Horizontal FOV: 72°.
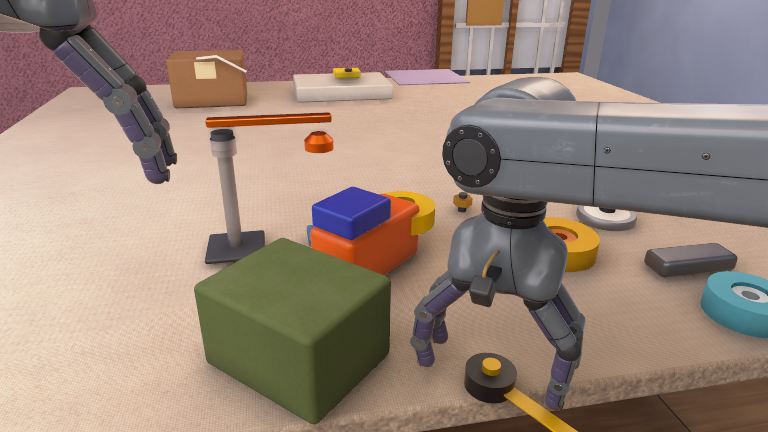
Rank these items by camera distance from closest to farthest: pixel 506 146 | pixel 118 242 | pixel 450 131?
pixel 506 146
pixel 450 131
pixel 118 242

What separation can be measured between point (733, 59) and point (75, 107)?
7.841ft

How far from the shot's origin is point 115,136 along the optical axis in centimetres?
139.2

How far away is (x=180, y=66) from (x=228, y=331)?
1262mm

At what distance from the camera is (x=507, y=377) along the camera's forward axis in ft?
1.886

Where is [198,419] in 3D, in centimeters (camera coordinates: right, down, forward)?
(-19.0, 20.9, 54.6)

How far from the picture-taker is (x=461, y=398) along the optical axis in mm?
577

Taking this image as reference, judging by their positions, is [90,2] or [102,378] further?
[102,378]

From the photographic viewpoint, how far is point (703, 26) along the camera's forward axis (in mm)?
2224

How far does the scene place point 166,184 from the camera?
110.4cm

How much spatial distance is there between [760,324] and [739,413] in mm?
1079

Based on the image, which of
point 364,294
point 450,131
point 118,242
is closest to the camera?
point 450,131

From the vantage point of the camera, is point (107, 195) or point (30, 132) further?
point (30, 132)

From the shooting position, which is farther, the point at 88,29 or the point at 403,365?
the point at 403,365

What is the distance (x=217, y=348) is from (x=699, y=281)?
0.688m

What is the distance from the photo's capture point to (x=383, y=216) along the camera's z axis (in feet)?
2.442

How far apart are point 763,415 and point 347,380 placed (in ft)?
4.926

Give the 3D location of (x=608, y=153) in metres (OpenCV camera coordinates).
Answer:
(0.142, -0.040, 0.337)

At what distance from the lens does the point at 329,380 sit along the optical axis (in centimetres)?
53.4

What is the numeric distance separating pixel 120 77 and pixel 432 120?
1.185 meters

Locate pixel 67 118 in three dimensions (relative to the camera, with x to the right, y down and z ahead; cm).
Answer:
(-91.6, -28.2, 153.9)

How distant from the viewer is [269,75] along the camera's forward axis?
2527mm

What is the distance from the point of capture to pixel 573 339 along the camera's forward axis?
501 millimetres
